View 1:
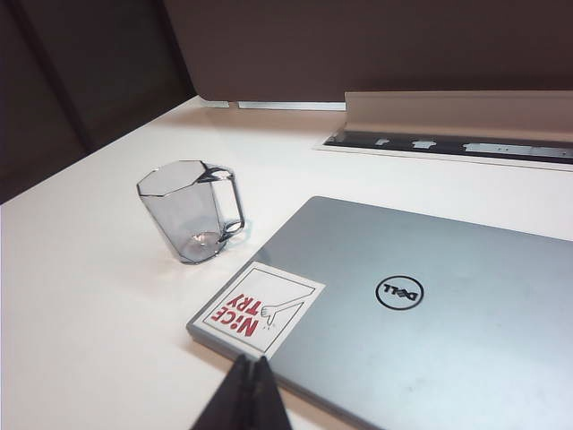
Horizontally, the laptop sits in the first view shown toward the right.
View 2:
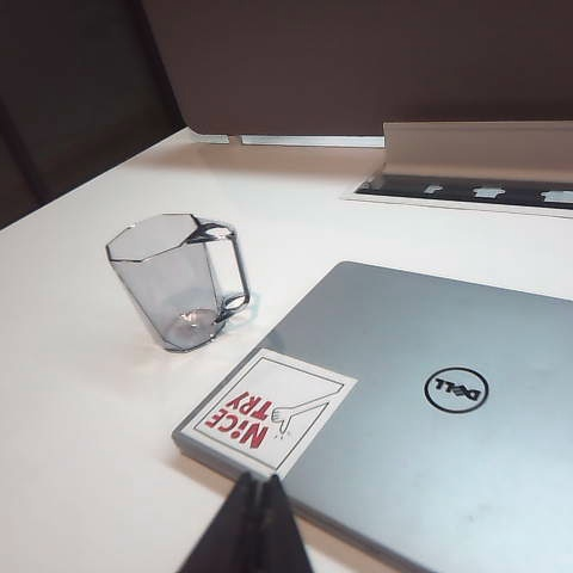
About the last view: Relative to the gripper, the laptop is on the right.
